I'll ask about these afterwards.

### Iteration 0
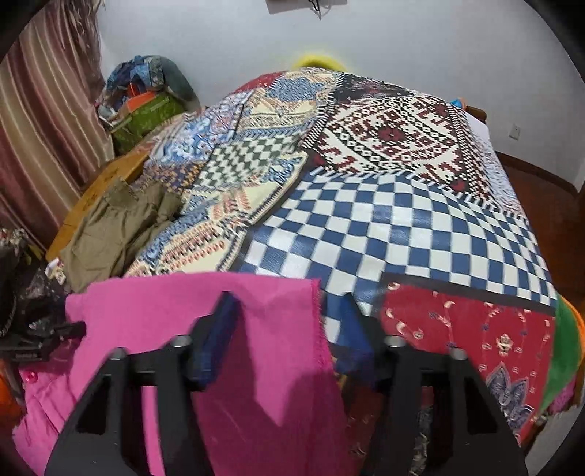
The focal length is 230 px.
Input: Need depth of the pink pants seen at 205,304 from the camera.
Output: 12.0 centimetres.
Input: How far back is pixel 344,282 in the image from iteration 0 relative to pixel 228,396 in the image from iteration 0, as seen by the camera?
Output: 4.7 centimetres.
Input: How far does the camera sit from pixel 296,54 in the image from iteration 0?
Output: 93.6 centimetres.

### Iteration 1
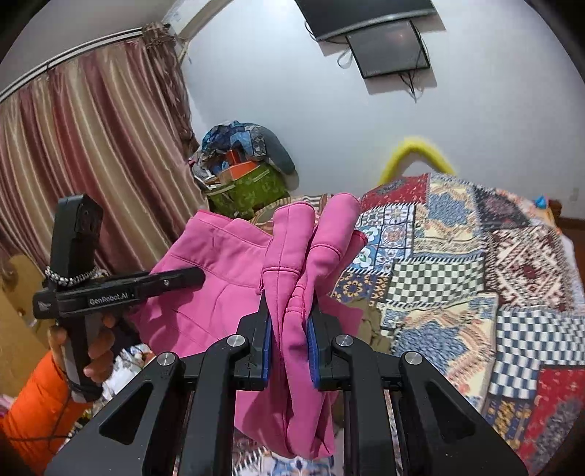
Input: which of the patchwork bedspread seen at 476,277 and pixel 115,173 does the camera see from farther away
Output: Pixel 115,173.
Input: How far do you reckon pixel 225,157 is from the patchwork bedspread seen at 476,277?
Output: 162.4 centimetres.
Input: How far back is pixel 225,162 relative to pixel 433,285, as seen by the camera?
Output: 118.7 centimetres.
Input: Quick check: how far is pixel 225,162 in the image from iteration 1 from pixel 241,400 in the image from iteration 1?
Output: 165.7 centimetres.
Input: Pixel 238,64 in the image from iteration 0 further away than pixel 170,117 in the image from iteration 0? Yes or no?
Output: No.
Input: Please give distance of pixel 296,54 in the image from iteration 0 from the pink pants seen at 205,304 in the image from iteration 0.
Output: 135.9 centimetres.
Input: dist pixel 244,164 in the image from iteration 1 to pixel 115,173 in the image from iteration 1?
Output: 96.9 centimetres.
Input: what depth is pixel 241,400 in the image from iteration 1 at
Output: 9.8 centimetres.
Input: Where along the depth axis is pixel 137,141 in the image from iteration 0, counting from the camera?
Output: 118.0 centimetres.
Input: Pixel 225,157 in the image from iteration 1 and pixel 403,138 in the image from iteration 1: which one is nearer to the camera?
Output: Pixel 403,138 in the image from iteration 1.
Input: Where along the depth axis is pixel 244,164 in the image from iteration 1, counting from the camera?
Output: 150.4 centimetres.
